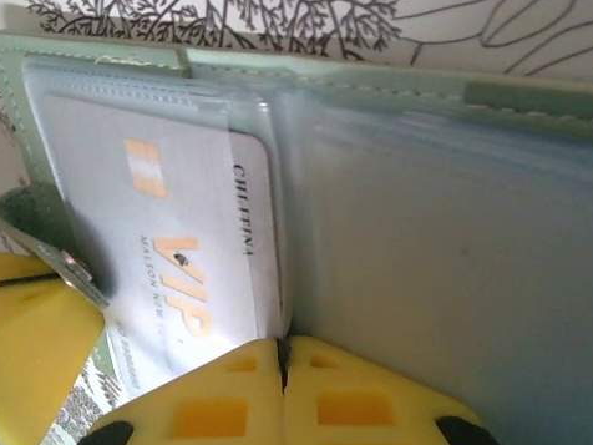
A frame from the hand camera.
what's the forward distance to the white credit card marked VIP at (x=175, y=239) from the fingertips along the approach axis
Approximately 12mm.

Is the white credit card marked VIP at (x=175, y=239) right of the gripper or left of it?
My answer: left.

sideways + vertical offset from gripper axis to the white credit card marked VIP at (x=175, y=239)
Shift 21mm left and 20mm up.

